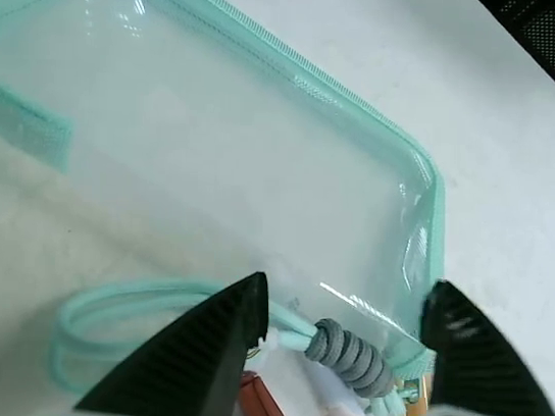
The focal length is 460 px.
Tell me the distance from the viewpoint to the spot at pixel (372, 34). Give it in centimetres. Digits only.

30.9

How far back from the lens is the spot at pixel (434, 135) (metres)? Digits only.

0.294

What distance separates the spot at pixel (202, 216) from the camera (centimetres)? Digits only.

19.5

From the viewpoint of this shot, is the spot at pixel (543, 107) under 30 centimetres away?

Nope

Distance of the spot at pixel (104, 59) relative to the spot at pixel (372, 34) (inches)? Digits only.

7.1

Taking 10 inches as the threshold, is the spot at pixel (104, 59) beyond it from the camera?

Nope

